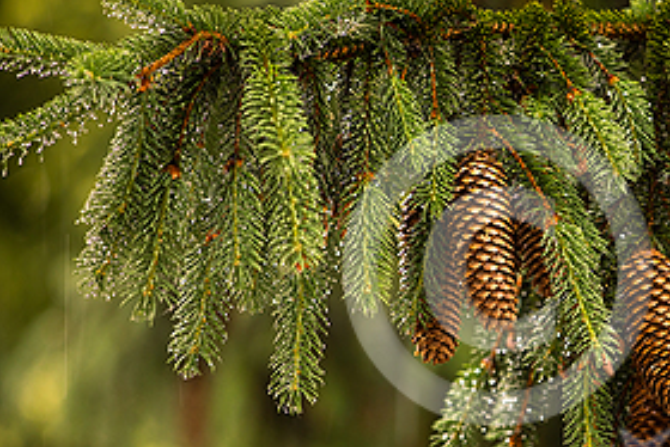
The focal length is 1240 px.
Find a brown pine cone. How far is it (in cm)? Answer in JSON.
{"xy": [486, 237], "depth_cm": 77.7}
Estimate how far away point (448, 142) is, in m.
0.804
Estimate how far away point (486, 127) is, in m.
0.828
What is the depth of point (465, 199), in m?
0.783
